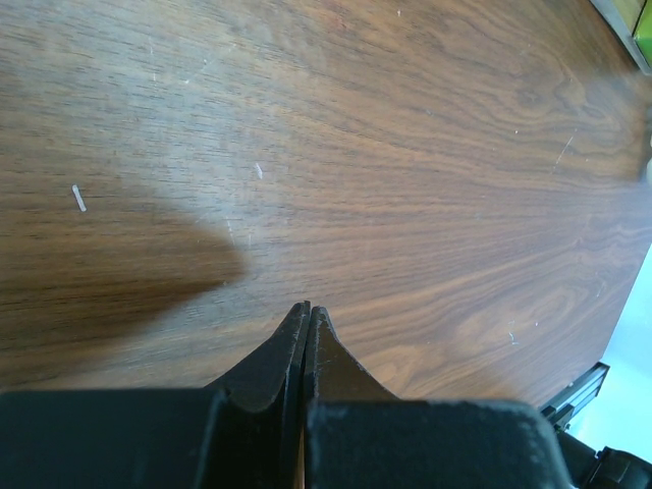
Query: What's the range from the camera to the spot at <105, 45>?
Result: 108 mm
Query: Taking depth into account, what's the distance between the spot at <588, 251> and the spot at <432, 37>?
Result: 390 mm
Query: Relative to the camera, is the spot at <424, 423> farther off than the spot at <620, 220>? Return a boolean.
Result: False
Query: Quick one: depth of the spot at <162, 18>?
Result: 114 mm
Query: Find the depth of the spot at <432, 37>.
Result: 186 mm
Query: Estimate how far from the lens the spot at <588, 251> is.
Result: 463 mm
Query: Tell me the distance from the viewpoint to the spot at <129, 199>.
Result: 125 mm
